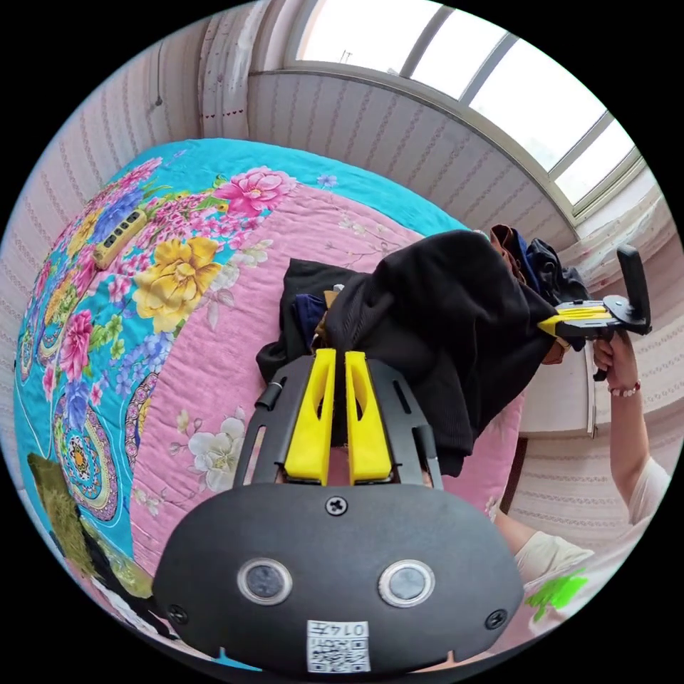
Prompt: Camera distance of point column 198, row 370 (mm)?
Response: Depth: 272 mm.

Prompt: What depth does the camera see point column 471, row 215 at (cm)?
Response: It's roughly 90.5 cm from the lens.

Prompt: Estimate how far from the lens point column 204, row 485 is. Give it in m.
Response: Looks like 0.225 m.

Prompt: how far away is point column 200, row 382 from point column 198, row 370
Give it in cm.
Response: The distance is about 2.0 cm.

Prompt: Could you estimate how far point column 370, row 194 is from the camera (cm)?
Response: Maybe 47.8 cm.

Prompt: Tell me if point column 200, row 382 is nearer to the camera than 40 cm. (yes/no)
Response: yes

